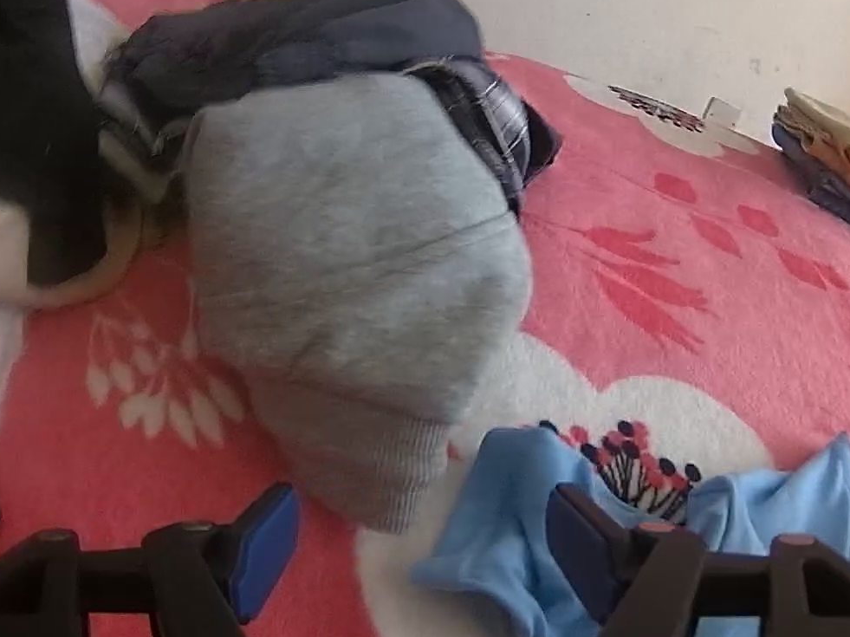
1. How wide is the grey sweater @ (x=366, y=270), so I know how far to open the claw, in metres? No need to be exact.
0.13 metres
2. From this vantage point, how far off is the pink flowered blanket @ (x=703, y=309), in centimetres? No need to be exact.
41 centimetres
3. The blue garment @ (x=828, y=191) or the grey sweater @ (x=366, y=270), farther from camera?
The blue garment
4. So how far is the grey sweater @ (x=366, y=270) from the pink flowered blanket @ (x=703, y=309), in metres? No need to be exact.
0.27 metres
